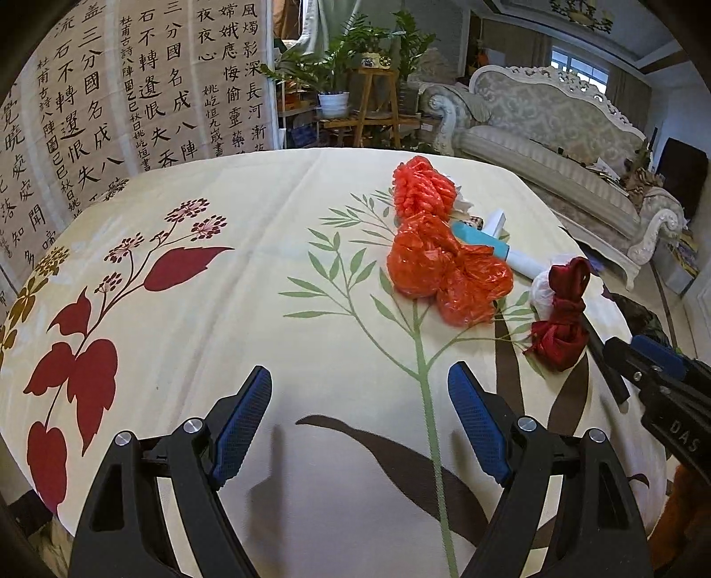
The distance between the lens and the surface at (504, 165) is 131.6 centimeters.
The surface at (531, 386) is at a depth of 13.3 centimeters.
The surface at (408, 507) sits 9.4 centimeters from the camera.
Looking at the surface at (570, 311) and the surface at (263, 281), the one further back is the surface at (263, 281).
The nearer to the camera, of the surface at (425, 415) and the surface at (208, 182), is the surface at (425, 415).
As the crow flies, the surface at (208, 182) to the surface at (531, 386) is 41.6 centimeters.
